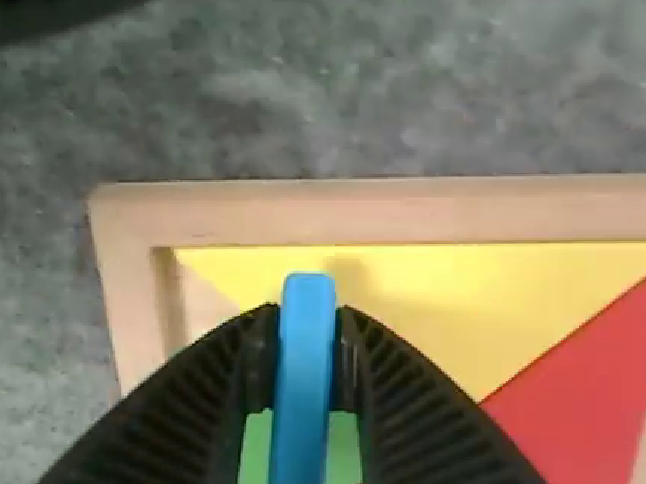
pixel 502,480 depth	9 cm.
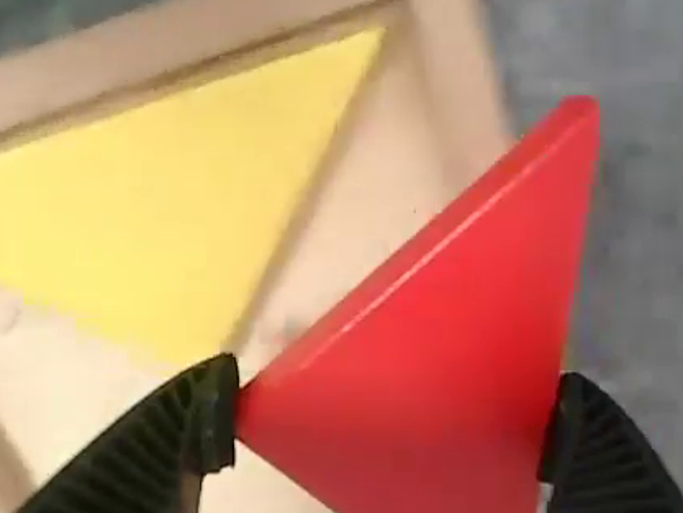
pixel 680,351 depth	16 cm.
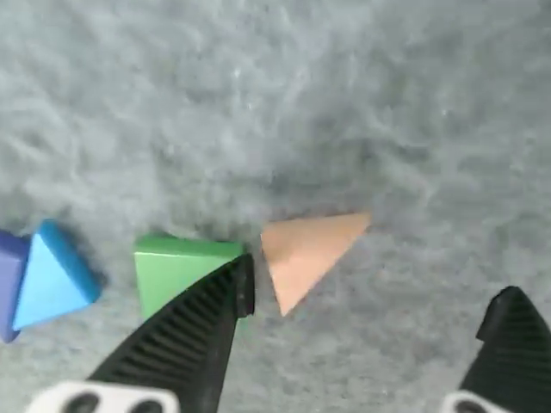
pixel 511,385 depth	8 cm.
